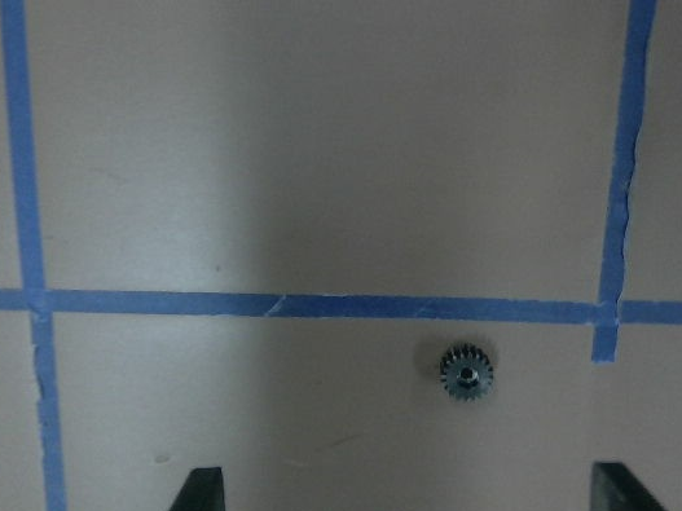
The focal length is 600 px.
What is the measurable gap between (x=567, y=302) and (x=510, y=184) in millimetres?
55

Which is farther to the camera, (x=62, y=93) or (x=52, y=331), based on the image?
(x=52, y=331)

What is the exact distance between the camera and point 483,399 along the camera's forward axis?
25.9cm

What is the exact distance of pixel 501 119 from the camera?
0.236m

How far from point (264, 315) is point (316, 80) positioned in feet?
0.326

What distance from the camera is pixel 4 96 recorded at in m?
0.247

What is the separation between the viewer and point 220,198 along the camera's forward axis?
249 millimetres

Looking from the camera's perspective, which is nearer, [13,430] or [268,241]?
[268,241]

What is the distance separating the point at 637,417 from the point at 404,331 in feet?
0.355

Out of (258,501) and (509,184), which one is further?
(258,501)

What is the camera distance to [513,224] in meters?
0.244

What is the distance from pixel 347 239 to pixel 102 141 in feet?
0.353

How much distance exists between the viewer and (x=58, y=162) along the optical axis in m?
0.251

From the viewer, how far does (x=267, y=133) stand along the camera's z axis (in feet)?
0.798

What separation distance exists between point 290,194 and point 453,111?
0.241 feet

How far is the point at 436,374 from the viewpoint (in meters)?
0.258

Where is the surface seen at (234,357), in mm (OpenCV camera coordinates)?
(-46, 45, 262)

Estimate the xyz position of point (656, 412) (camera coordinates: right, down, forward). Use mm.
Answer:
(137, 68, 255)

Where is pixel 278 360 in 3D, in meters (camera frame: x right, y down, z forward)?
(-0.027, 0.046, 0.261)

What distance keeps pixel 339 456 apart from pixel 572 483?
0.105m

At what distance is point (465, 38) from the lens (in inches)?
9.12
